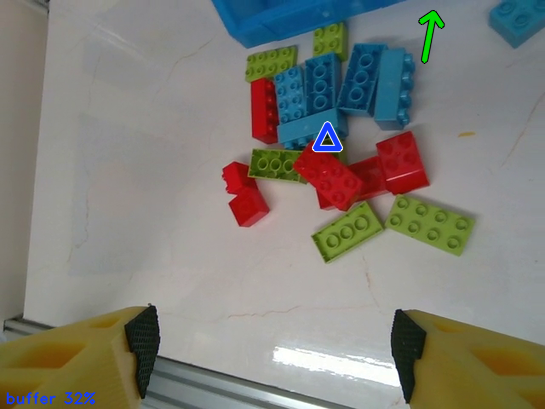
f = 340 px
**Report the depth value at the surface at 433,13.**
About 300 millimeters

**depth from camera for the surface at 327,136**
About 326 millimeters

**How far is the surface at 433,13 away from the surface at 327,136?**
About 144 millimeters

